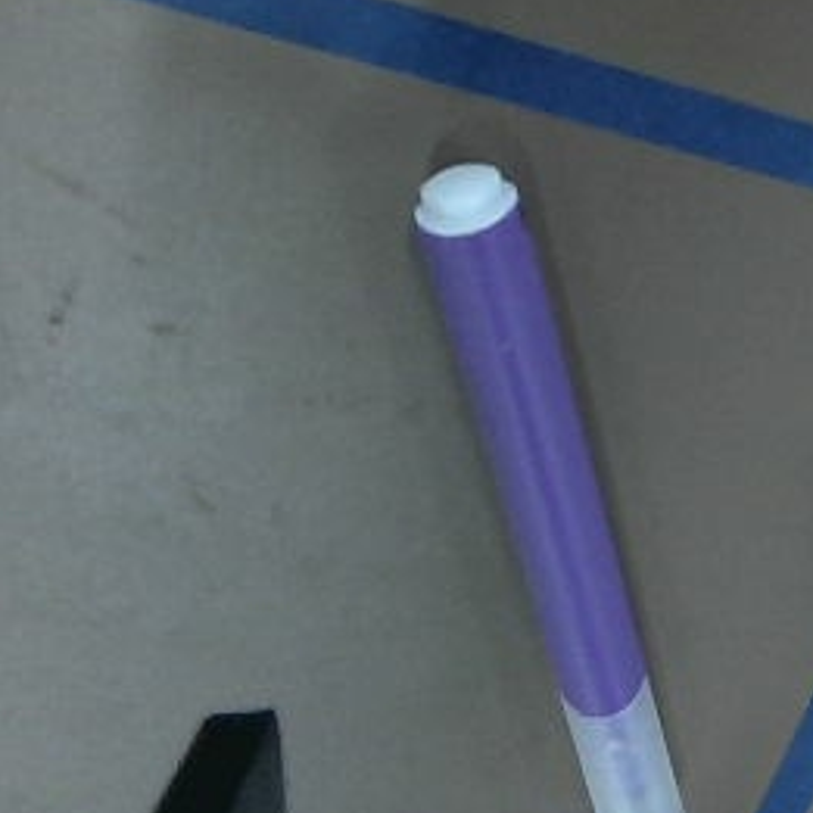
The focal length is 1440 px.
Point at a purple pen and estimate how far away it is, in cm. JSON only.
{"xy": [493, 306], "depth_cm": 21.3}
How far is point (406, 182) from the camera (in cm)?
21.4
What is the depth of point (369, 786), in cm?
25.8
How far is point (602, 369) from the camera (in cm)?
23.2
